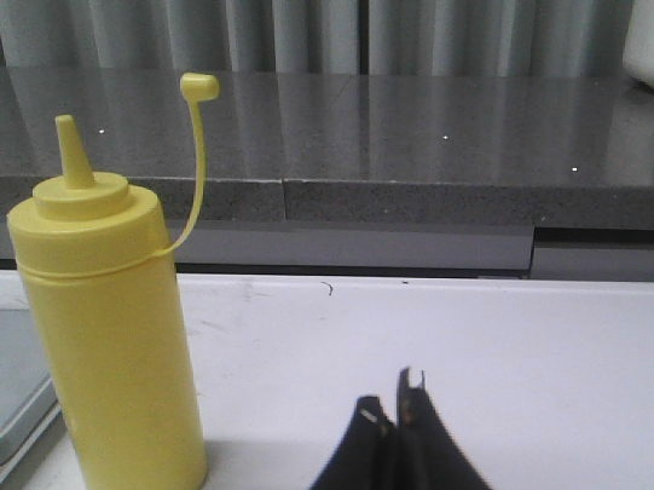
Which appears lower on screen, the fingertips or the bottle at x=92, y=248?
the fingertips
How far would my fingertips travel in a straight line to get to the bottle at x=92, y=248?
179 mm
